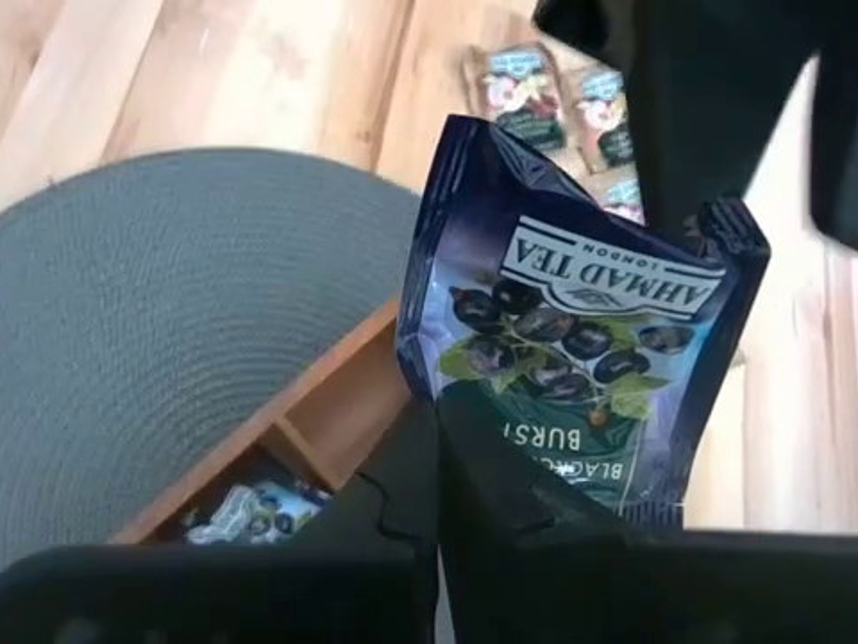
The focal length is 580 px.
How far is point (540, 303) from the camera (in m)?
0.113
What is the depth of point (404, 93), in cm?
34.7
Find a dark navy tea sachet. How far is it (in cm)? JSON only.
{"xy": [571, 315], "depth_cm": 11.4}
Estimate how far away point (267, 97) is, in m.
0.323
